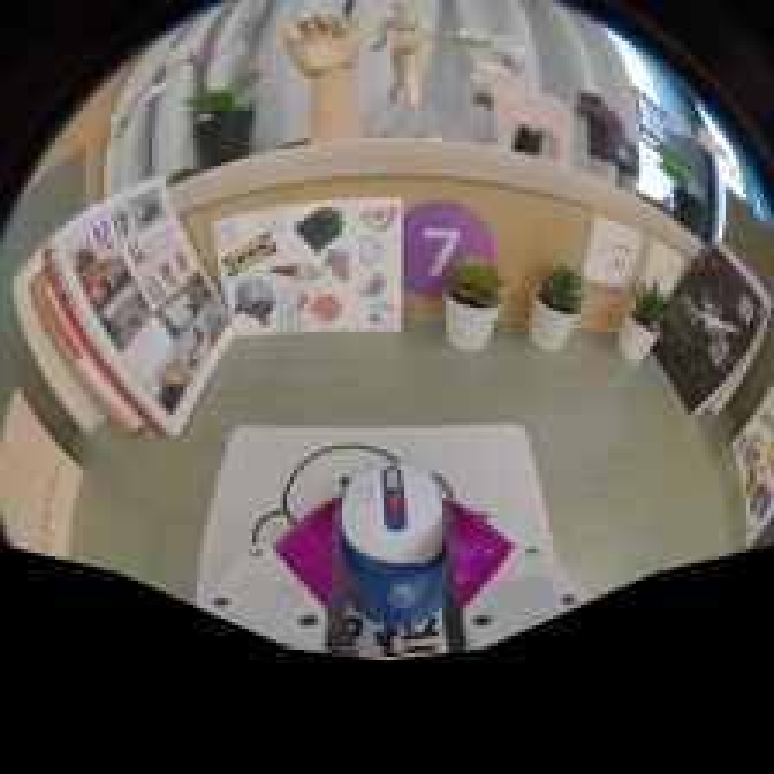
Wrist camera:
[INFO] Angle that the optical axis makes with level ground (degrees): 47 degrees
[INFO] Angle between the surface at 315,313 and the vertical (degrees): 10 degrees
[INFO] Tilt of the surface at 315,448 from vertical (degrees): 90 degrees
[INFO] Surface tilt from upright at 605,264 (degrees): 4 degrees
